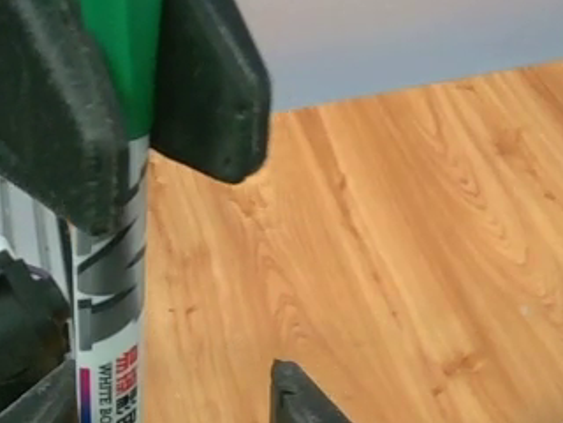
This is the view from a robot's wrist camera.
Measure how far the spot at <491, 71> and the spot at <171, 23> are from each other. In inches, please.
34.0

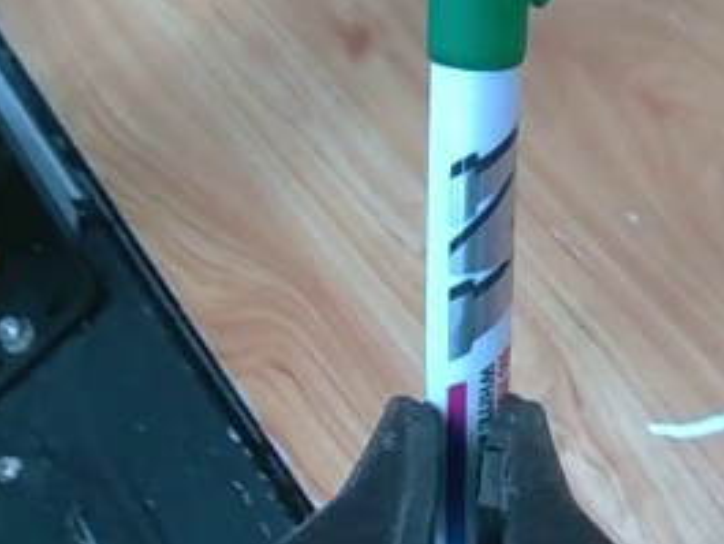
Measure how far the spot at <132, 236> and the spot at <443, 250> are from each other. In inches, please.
14.2

